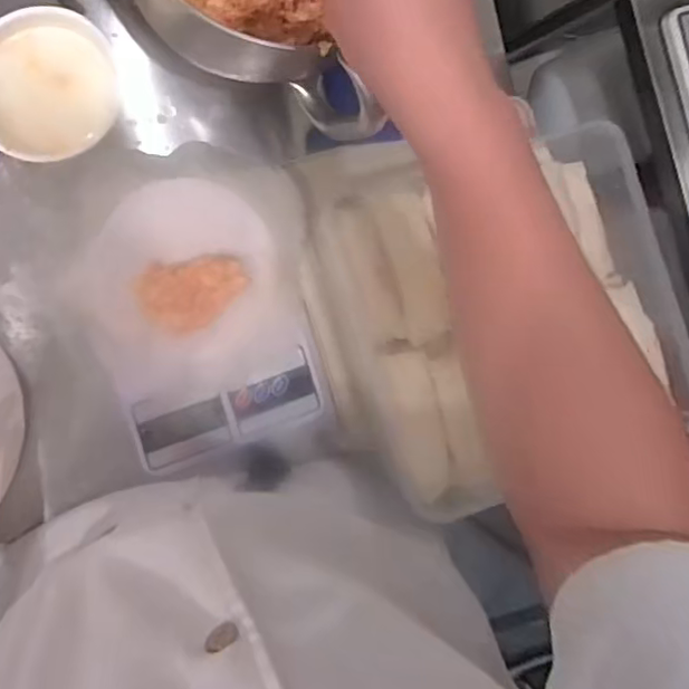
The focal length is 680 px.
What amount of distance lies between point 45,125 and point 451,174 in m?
0.31

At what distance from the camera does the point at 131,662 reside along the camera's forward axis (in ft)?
1.03

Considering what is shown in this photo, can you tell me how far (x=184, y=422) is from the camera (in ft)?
1.77

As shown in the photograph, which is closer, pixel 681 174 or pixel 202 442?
pixel 202 442

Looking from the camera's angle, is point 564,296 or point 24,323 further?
point 24,323

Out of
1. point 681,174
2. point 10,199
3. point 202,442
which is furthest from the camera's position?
point 681,174

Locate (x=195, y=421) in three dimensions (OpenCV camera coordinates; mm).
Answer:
(-120, 58, 543)

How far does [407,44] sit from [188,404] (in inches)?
13.33

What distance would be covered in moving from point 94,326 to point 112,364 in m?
0.03

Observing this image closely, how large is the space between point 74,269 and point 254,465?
0.21 metres

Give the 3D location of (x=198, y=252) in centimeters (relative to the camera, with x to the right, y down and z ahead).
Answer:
(-11.4, -7.1, 50.8)

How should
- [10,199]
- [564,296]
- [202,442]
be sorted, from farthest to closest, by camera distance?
[202,442], [10,199], [564,296]

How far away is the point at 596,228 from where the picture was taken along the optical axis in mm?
597

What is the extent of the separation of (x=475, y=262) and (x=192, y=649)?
0.689 feet

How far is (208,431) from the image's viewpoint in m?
0.55

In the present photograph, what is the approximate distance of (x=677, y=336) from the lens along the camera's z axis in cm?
60.2

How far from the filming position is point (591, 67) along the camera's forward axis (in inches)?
29.05

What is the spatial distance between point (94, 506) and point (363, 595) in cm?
24.9

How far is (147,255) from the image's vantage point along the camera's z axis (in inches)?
19.48

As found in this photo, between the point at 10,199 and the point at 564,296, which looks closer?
the point at 564,296

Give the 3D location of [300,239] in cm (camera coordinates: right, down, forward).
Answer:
(-3.8, -8.7, 54.9)

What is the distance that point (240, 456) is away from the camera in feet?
1.85

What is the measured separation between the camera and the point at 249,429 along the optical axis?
1.843 feet
